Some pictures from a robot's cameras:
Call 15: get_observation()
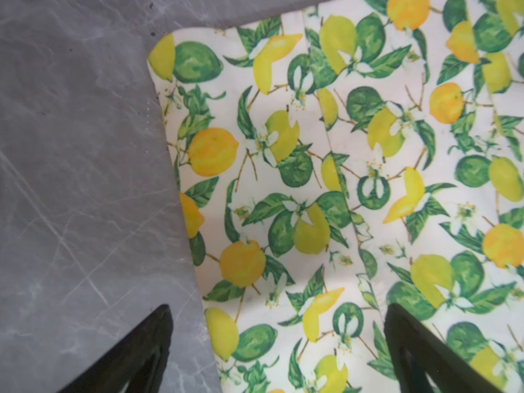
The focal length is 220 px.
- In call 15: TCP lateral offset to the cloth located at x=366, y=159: Right: 1.9 in
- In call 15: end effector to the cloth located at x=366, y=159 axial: 2.4 in
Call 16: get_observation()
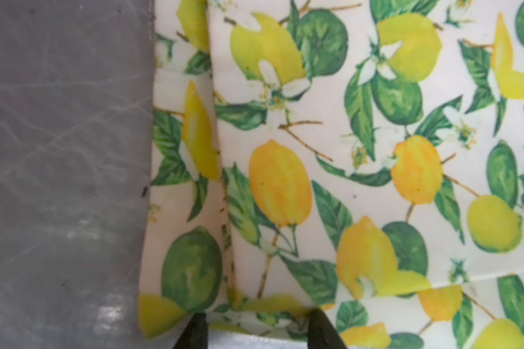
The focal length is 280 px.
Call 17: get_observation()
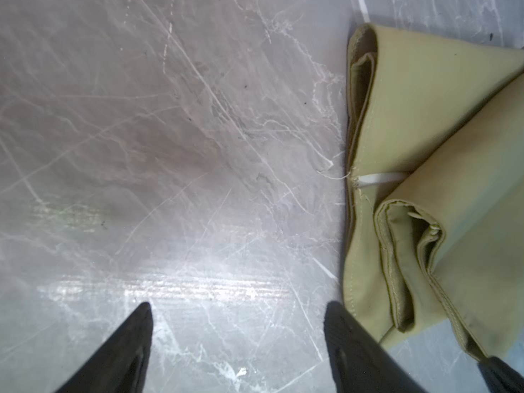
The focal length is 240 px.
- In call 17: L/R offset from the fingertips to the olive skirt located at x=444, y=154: Right: 6.3 in
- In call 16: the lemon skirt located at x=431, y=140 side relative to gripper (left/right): Right
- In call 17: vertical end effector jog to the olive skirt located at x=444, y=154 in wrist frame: Up: 0.8 in
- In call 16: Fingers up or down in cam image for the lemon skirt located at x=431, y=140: Up
